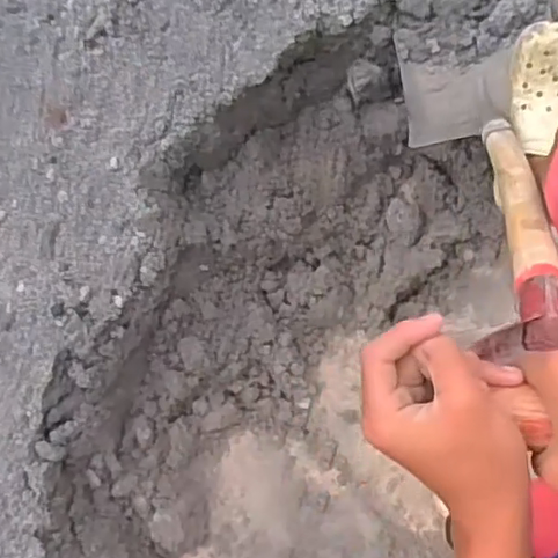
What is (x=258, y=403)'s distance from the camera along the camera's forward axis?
135.3 cm

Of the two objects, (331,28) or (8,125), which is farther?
(8,125)

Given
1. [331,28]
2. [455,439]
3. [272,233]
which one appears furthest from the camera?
[272,233]

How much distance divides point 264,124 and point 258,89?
0.102m

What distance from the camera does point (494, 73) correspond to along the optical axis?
1103 millimetres

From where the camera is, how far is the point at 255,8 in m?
1.194

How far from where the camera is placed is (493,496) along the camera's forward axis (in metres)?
0.336

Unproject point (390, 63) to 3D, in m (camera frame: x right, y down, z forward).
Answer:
(0.188, -0.358, 1.229)

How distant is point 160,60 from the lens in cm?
124.6

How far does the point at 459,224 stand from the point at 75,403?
757mm

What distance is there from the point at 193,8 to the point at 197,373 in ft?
2.072

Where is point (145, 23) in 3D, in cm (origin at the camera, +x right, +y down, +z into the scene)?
(-23.0, -43.6, 128.4)

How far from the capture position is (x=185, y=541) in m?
1.270

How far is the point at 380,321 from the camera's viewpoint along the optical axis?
1.324 metres

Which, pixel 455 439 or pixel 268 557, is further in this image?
pixel 268 557

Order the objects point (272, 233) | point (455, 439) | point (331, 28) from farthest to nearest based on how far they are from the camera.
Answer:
point (272, 233), point (331, 28), point (455, 439)

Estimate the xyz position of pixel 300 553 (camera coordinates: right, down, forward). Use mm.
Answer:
(39, 505, 1255)

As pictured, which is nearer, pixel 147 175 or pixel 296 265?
pixel 147 175

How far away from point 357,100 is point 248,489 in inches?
29.21

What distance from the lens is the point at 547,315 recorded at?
17.25 inches

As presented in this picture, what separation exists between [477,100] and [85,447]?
0.884m

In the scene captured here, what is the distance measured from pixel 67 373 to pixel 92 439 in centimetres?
14.4

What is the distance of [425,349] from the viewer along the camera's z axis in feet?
1.124
